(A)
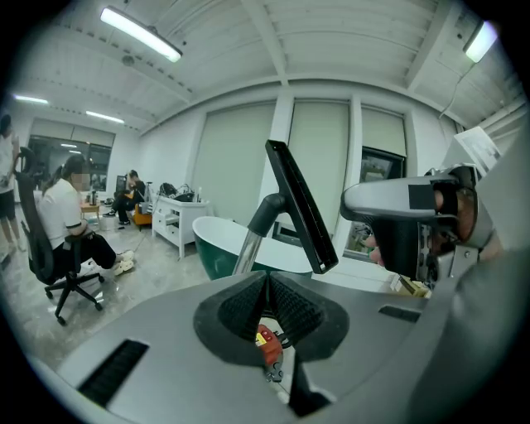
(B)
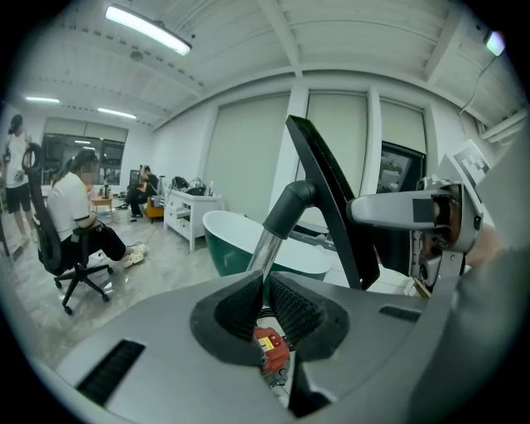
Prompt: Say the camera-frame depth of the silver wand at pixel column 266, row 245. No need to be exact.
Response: 15 cm

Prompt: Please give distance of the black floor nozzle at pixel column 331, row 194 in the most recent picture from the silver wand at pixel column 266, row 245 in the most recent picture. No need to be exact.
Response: 10 cm

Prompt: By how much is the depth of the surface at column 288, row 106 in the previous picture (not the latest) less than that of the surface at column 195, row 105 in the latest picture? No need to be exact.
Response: 77 cm

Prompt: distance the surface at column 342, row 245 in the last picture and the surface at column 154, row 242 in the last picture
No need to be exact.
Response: 224 cm

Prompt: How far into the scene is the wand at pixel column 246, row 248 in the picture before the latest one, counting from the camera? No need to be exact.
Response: 21 cm

